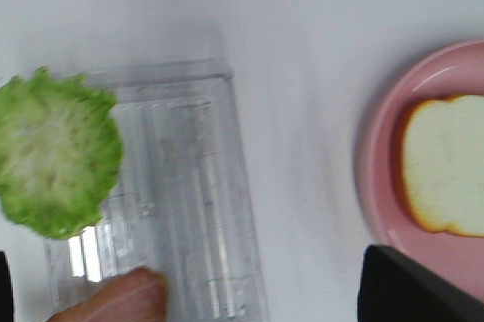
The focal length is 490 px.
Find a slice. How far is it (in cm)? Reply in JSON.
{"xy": [454, 137], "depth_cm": 34.8}
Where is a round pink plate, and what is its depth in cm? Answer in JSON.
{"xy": [468, 67], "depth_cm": 36.6}
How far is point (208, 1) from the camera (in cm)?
36.3
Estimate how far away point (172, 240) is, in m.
0.355
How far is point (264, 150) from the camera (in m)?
0.364
